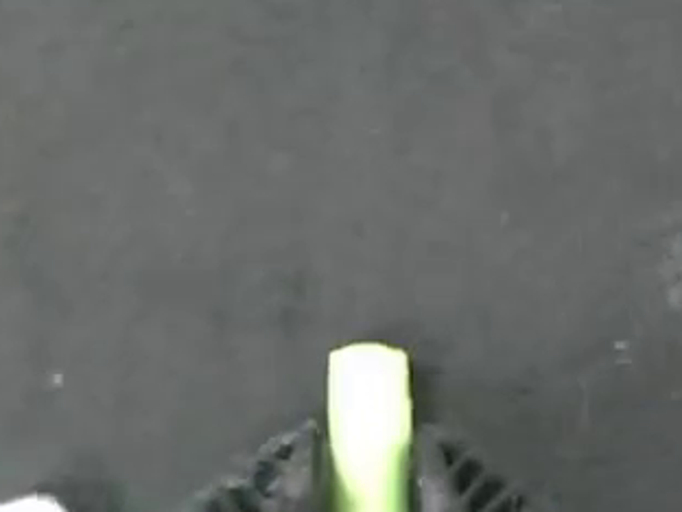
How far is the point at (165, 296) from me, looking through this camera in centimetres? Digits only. 12.4
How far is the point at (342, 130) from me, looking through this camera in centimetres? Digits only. 12.7
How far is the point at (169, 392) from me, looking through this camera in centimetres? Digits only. 12.2
